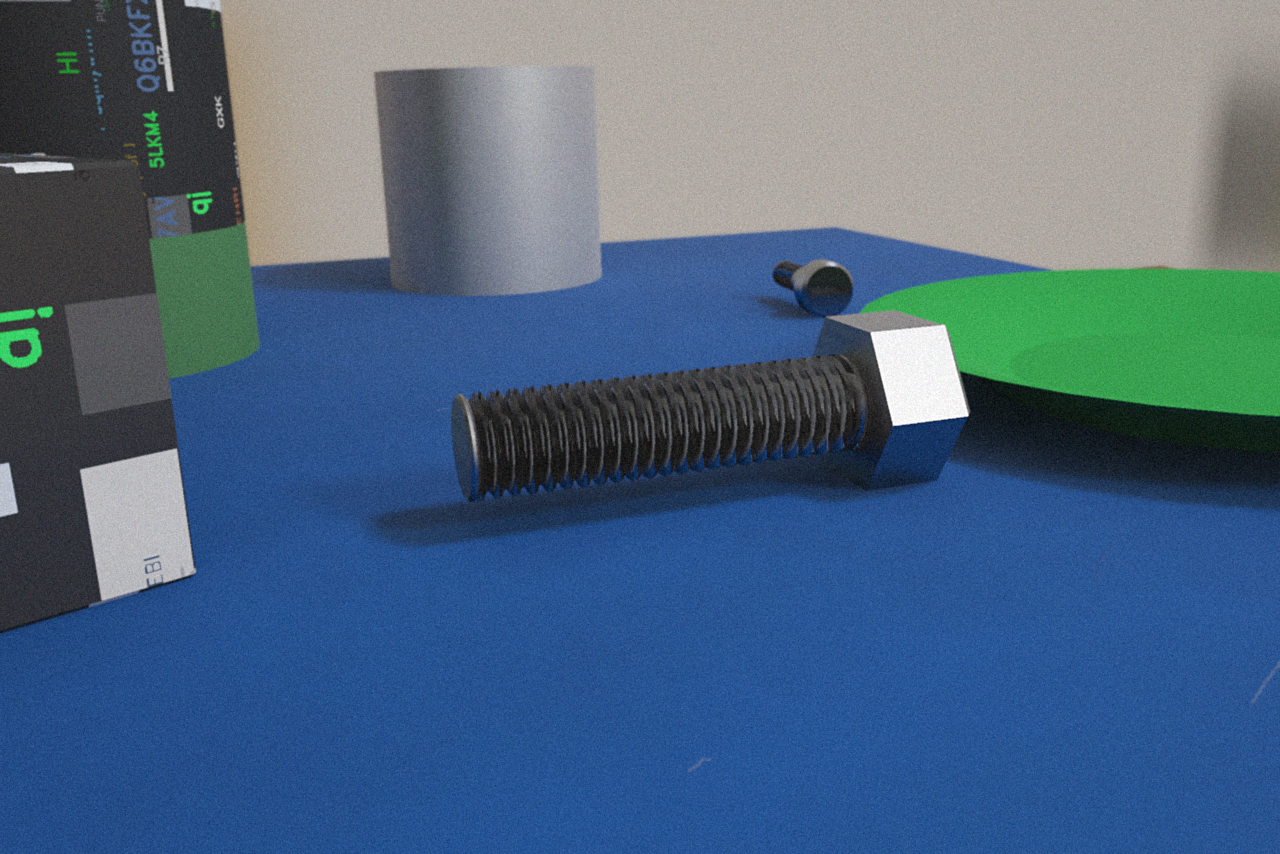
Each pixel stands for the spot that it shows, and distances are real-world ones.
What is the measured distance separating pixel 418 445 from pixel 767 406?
3.49 inches

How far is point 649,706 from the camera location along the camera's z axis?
0.484ft

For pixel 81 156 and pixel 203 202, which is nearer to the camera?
pixel 81 156

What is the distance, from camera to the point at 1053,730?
0.140 meters

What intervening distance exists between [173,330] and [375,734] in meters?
0.224

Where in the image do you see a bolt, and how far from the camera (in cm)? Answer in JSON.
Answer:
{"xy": [731, 416], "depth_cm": 21.3}

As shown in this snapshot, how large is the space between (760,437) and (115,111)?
8.14 inches

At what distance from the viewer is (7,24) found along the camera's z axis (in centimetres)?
29.5

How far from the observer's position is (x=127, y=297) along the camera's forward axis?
176mm

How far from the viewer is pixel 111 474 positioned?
179 millimetres

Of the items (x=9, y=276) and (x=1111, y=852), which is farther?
(x=9, y=276)

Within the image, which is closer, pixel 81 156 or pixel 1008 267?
pixel 81 156

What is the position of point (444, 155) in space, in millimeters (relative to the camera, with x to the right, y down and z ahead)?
(-75, -105, 447)

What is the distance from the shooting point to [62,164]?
0.167 metres

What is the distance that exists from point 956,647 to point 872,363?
0.230ft

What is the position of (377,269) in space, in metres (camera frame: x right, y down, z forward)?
(-0.122, -0.073, 0.540)

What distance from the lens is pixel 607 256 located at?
56.3 cm

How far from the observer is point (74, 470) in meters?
0.175
